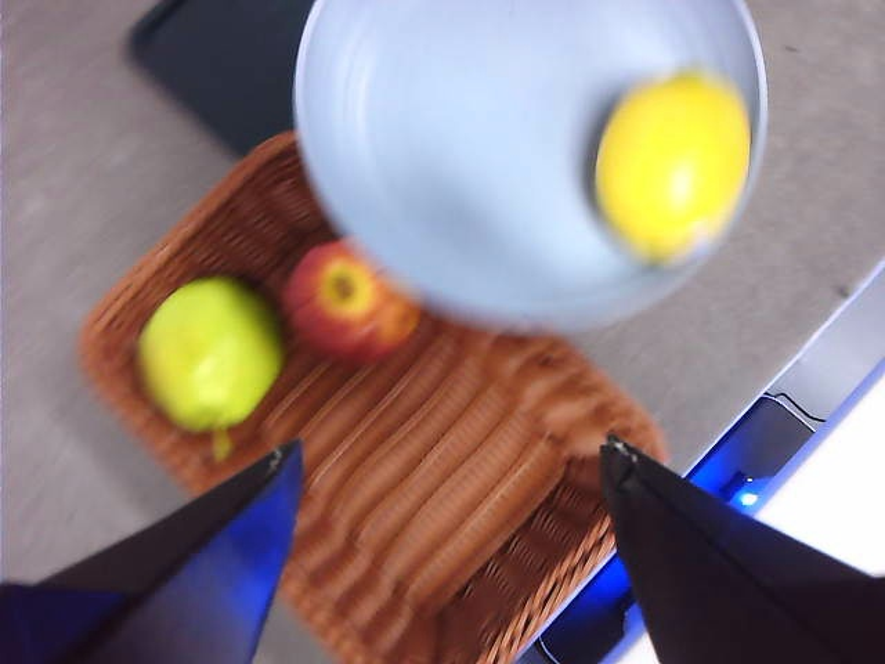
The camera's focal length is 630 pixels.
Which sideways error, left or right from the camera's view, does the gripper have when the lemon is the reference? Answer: Left
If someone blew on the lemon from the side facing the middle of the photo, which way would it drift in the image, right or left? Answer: Right
